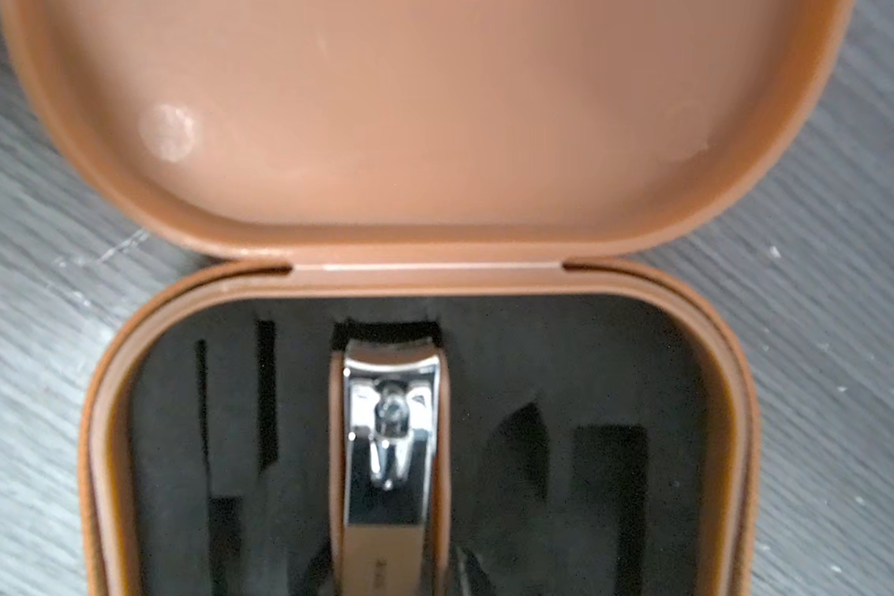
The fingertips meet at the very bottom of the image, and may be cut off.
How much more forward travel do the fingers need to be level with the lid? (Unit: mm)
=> about 11 mm
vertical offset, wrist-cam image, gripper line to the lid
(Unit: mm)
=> up 84 mm
